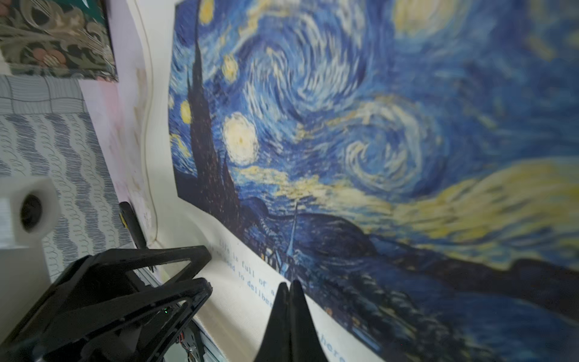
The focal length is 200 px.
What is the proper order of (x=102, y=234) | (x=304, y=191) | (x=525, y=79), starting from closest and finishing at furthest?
(x=525, y=79) < (x=304, y=191) < (x=102, y=234)

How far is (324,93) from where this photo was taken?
0.266 ft

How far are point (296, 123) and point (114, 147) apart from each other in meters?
0.490

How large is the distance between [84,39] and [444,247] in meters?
0.410

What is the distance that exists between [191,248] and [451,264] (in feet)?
0.553

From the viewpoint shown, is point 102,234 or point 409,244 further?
point 102,234

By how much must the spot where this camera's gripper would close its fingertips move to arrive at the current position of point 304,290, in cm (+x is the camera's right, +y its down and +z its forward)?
(1.0, 1.1, 2.2)

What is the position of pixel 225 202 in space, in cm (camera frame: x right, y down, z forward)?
(-4.4, 1.7, 14.6)

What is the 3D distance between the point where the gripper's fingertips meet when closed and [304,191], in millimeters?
45

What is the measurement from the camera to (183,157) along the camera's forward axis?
171mm

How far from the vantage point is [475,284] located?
0.215 ft

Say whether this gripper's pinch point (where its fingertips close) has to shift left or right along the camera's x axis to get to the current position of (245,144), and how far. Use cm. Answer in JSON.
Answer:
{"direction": "left", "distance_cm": 2.5}

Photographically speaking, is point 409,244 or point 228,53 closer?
point 409,244

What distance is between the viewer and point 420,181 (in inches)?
2.69

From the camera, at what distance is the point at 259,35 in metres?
0.094

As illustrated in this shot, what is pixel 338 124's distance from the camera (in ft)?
0.266

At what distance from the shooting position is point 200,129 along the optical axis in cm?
14.3

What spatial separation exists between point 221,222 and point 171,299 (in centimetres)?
5.5

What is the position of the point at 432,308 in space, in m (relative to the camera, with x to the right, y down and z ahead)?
(0.054, 0.046, 0.075)

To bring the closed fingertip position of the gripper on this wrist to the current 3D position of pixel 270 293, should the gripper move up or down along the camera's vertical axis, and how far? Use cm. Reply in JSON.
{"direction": "down", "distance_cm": 2.4}

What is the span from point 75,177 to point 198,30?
2.085ft

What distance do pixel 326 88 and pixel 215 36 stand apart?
0.074 m

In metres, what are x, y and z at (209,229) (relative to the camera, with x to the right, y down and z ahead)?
(-0.067, 0.042, 0.175)

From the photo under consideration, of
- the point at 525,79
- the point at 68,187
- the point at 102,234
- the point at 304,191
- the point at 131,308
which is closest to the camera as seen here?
the point at 525,79

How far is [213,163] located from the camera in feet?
0.468

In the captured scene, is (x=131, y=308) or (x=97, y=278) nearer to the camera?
(x=131, y=308)

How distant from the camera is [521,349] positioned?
2.46 inches
